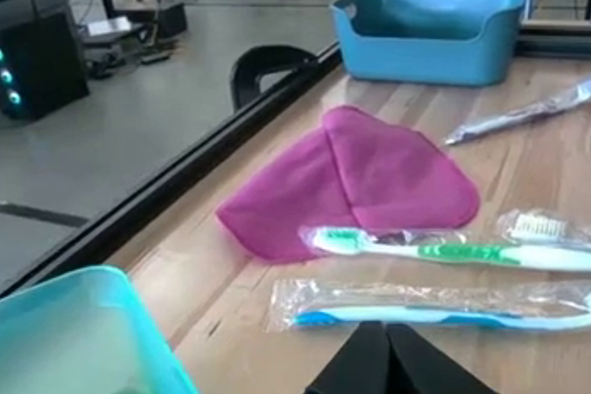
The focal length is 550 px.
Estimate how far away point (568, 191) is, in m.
0.399
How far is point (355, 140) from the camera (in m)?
0.449
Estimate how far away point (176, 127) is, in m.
3.085
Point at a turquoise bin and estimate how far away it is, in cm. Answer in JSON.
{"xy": [455, 28], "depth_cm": 67.2}
